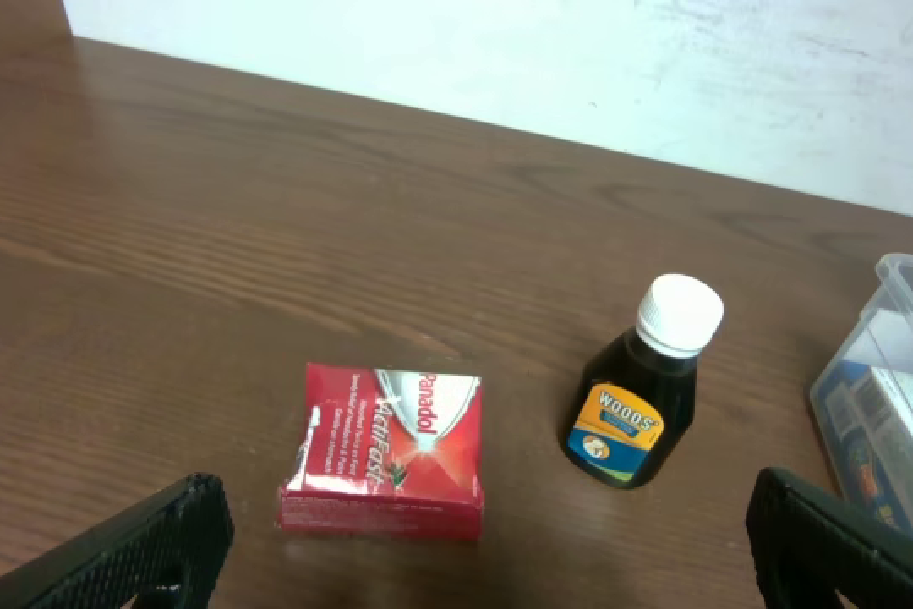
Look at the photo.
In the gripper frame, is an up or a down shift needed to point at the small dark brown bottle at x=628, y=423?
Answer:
Down
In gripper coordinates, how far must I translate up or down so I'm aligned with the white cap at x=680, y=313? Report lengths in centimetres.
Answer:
2.5 cm down
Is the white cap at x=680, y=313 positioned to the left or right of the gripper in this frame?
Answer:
Right
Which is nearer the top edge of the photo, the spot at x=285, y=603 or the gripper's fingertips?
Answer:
The gripper's fingertips
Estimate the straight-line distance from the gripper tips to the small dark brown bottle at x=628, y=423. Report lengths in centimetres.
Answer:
About 16.9 cm
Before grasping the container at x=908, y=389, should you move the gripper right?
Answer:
Yes
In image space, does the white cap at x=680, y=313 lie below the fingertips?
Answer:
No
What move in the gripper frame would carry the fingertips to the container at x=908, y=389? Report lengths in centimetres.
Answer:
21.9 cm right / 8.6 cm down / 15.7 cm forward
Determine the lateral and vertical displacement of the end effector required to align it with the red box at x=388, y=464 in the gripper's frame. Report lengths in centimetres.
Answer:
3.7 cm left / 9.1 cm down
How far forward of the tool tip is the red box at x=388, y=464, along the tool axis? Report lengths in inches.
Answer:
About 4.3 in
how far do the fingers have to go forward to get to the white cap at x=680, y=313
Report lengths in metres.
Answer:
About 0.121 m
